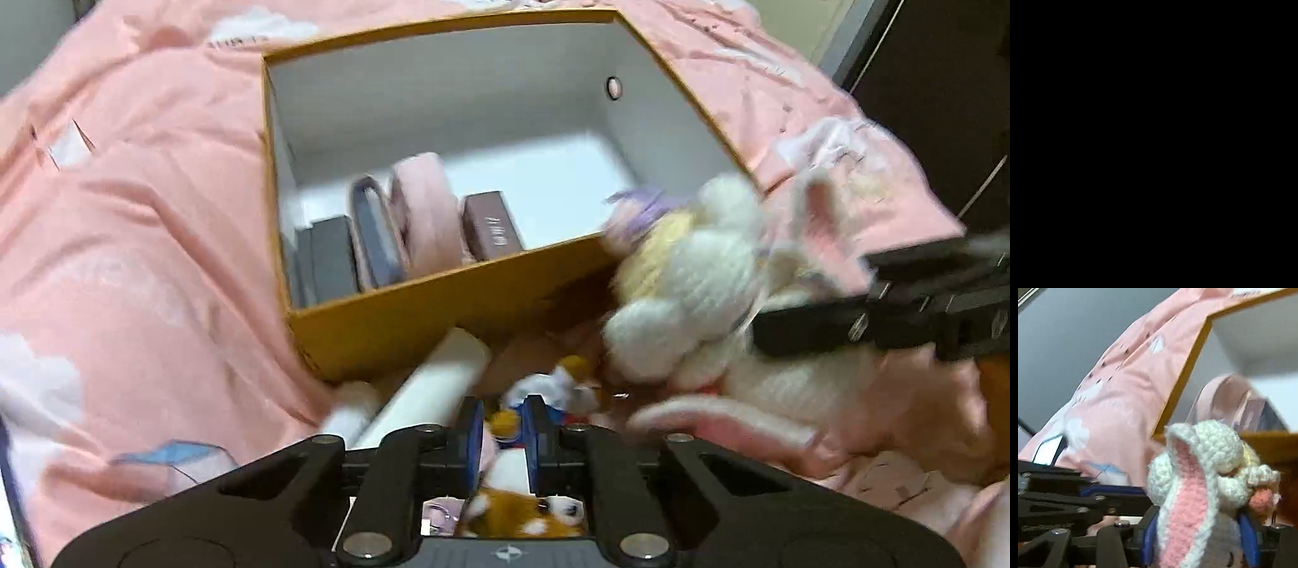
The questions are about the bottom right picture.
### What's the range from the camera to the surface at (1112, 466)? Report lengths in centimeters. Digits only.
39

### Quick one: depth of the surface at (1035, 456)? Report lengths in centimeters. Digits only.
45

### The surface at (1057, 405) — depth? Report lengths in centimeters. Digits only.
146

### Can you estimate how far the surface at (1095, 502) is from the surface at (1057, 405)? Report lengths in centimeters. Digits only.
136

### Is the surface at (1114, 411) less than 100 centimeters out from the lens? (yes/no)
Yes.

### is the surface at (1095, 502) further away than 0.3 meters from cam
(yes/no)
No.

